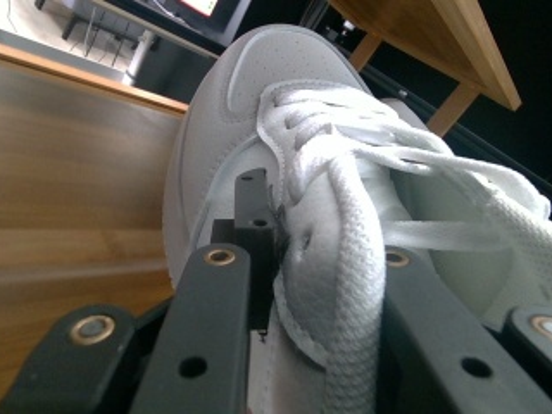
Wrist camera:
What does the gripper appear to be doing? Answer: It seems to be grasping or handling a white lace-up shoe.
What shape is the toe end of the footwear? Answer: The toe end is broad and rounded.
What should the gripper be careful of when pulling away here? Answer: Avoid snagging the loose laces.
Tell me the distance from the viewpoint to the spot at x=301, y=214. Measure in millimetres. Use a full sentence. Answer: The depth of the spot at x=301, y=214 is 88 millimetres.
Measure how far pixel x=94, y=263 and pixel x=64, y=275 are from each other. Measure in millimetres. Use a full sentence. Answer: Pixel x=94, y=263 and pixel x=64, y=275 are 37 millimetres apart.
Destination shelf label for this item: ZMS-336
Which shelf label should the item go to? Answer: ZMS-336
